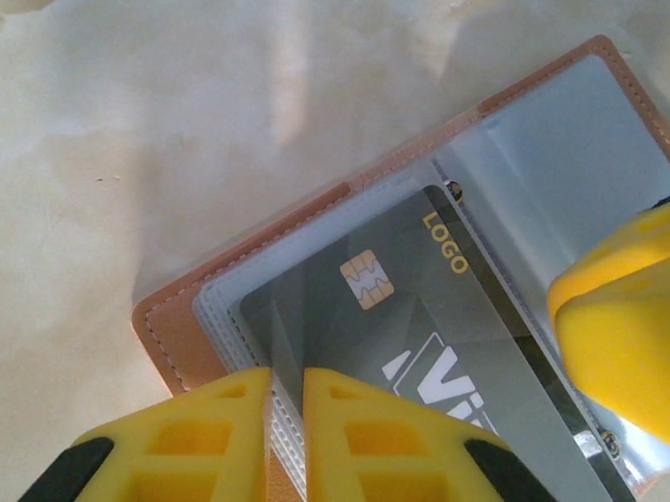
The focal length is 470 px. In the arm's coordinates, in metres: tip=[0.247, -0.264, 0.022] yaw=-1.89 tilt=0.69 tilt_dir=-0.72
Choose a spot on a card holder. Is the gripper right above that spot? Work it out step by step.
Card holder: at (168, 337)
Where the gripper would land: (284, 389)
Error right in the image ≈ -0.024 m
Error up in the image ≈ 0.011 m
Image right, in the arm's axes = (cos(yaw), sin(yaw)) = (cos(-1.89), sin(-1.89)) = (-0.314, -0.949)
Image up, in the arm's axes = (-sin(yaw), cos(yaw)) = (0.949, -0.314)
Move = error right × image right + error up × image up = -0.024 × (-0.314, -0.949) + 0.011 × (0.949, -0.314) = (0.018, 0.019) m
Target = tip + move = (0.247, -0.264) + (0.018, 0.019) = (0.265, -0.245) m
Length of the move = √(0.018² + 0.019²) = 0.026 m
Lined up (within 0.02 m)? 0.026 ≥ 0.02, so no
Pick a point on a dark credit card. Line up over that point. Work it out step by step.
Dark credit card: at (386, 325)
Where the gripper would land: (284, 389)
Error right in the image ≈ 0.022 m
Error up in the image ≈ 0.014 m
Image right, in the arm's axes = (cos(yaw), sin(yaw)) = (cos(-1.89), sin(-1.89)) = (-0.314, -0.949)
Image up, in the arm's axes = (-sin(yaw), cos(yaw)) = (0.949, -0.314)
Move = error right × image right + error up × image up = 0.022 × (-0.314, -0.949) + 0.014 × (0.949, -0.314) = (0.006, -0.025) m
Target = tip + move = (0.247, -0.264) + (0.006, -0.025) = (0.253, -0.289) m
Length of the move = √(0.006² + (-0.025)²) = 0.026 m
Lined up to begin with (within 0.02 m)? 0.026 ≥ 0.02, so no
